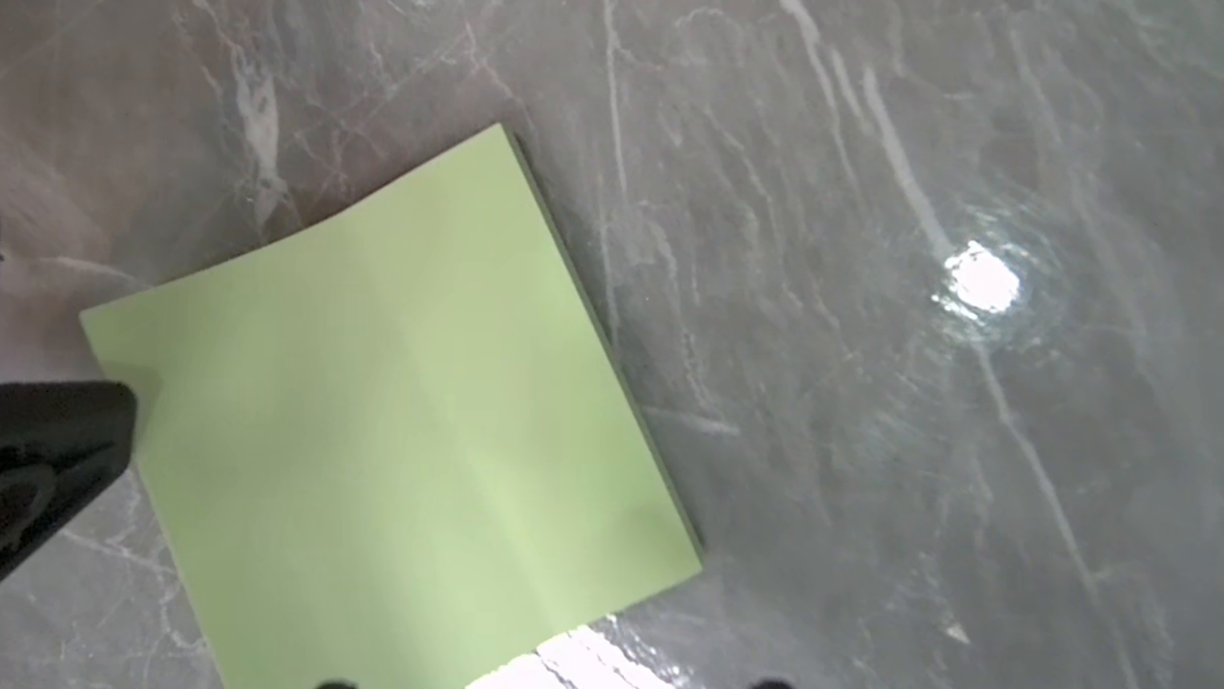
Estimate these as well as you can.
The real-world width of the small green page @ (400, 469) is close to 0.082m.
